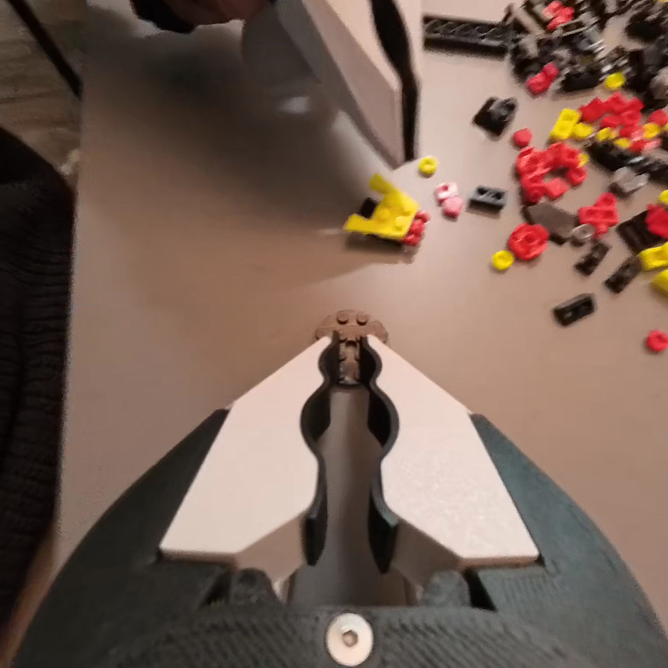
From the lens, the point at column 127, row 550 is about 6.2cm away.
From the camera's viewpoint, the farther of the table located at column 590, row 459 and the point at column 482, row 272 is the point at column 482, row 272.
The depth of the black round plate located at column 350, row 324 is 16.2cm.
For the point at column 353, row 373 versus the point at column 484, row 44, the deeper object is the point at column 484, row 44.
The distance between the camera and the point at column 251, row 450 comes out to 8.2cm.
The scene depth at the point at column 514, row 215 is 18.1cm.
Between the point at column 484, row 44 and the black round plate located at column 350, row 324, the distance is 16.8cm.
